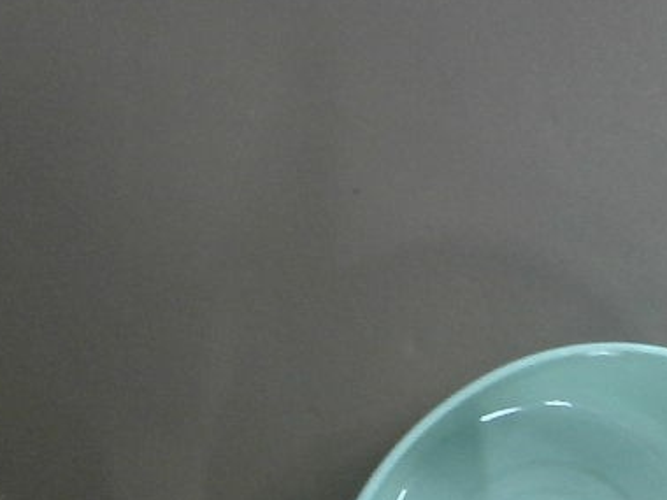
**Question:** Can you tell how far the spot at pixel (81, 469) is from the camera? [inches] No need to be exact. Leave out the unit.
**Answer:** 8

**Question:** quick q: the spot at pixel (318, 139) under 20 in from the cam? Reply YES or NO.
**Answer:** YES.

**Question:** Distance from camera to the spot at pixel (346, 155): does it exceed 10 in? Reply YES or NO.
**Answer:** NO.

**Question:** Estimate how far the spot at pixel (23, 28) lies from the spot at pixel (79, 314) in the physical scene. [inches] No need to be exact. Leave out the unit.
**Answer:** 3

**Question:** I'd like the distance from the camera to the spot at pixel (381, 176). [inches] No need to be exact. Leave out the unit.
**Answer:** 8

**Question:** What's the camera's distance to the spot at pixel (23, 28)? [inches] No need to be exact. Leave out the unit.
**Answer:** 8

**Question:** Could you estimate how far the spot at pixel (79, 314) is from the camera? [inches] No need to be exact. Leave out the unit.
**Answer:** 8

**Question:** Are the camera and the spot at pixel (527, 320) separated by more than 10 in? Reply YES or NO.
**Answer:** NO.

